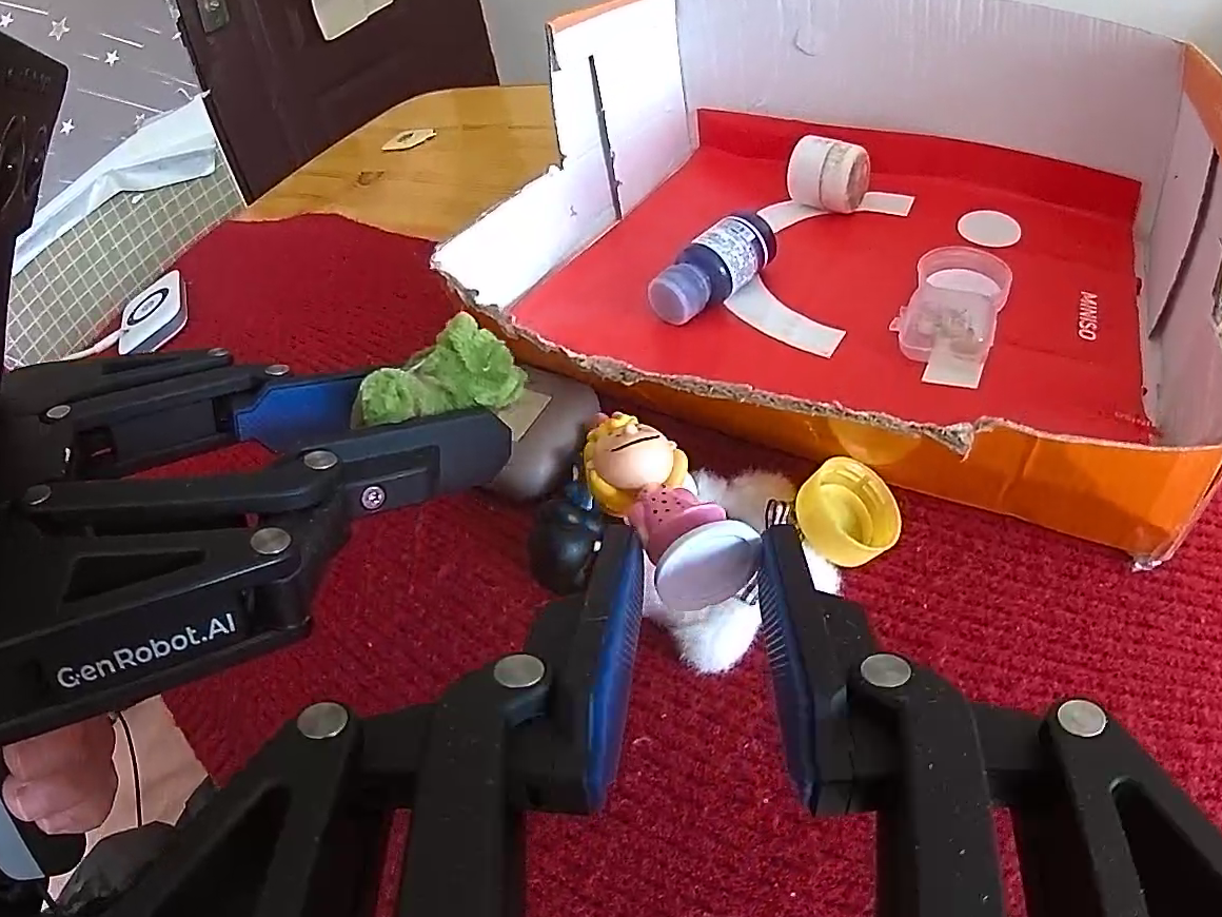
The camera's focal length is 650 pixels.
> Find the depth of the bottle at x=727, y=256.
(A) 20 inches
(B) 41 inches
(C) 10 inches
(C)
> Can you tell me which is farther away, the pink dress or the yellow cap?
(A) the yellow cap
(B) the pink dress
(A)
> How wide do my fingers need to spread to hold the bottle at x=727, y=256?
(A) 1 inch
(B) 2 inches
(A)
